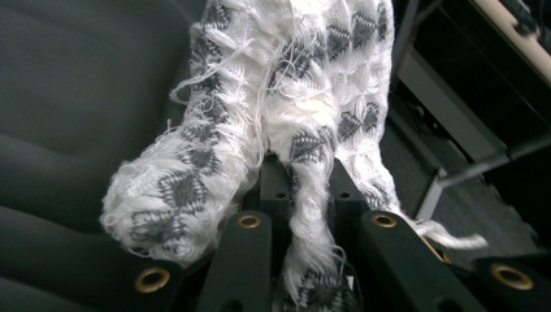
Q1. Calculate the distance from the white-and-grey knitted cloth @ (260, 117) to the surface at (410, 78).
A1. 159.9 centimeters

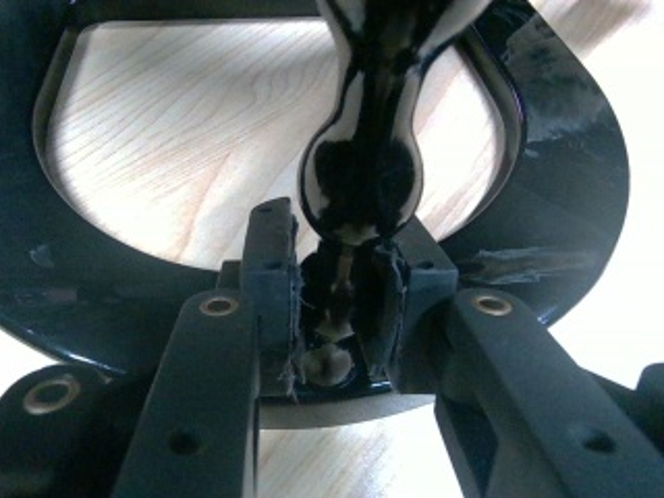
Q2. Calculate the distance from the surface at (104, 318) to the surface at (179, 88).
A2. 12.8 centimeters

